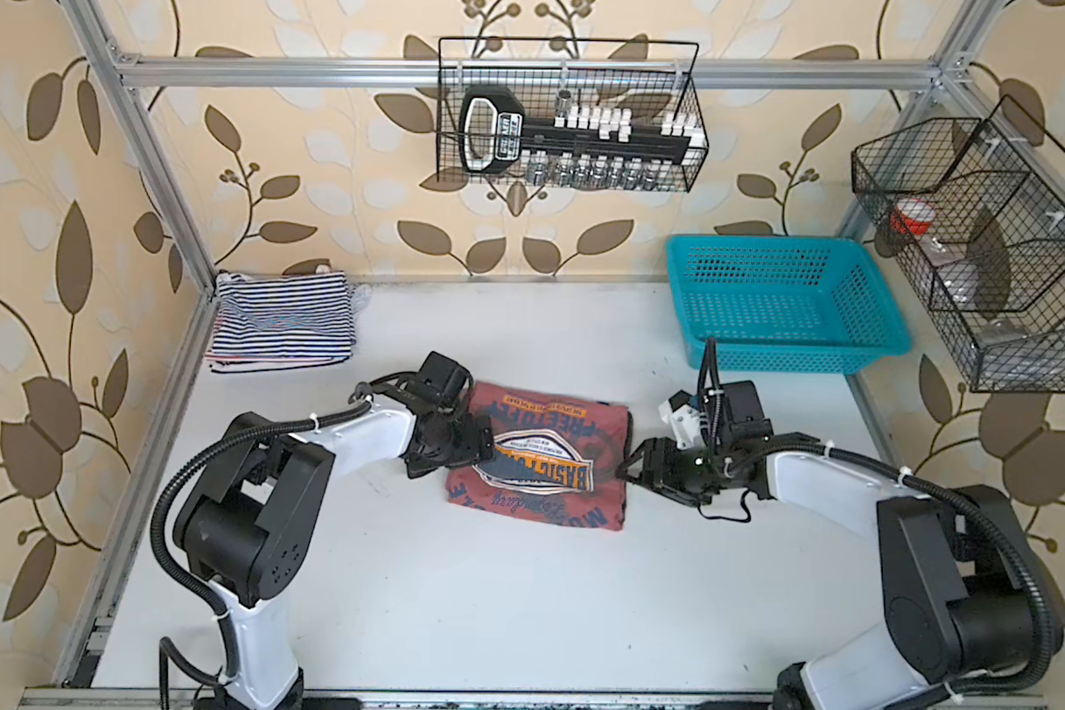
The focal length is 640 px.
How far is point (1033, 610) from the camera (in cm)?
42.2
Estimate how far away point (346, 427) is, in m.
0.604
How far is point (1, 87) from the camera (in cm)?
73.9
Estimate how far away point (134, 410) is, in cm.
102.9
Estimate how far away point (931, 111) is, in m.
0.952
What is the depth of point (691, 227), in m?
1.161
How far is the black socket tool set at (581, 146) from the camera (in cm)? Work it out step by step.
Actual span ≈ 11.7 cm
Endpoints: (578, 189), (584, 104)
Span in pixels = sqrt((584 - 578)^2 + (189 - 104)^2) = 85 px
Depth = focal length * actual span / span in pixels = 640 * 11.7 / 85 = 88.1 cm
